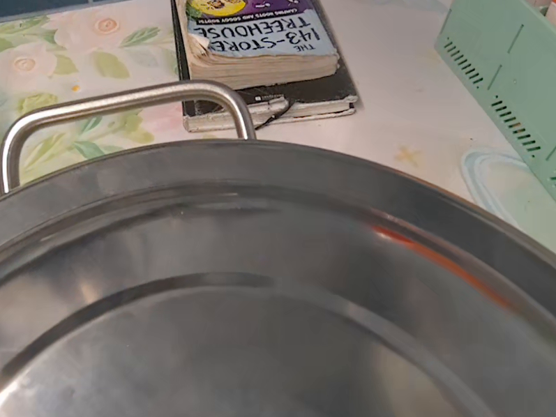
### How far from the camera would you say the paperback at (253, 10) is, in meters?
Approximately 0.447 m

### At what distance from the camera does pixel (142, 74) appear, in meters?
Approximately 0.451 m

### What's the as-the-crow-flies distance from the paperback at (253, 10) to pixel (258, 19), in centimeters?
Approximately 1.3 cm

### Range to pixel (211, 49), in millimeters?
Approximately 400 mm

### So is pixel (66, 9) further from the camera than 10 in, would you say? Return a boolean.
True

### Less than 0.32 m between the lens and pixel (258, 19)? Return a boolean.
False

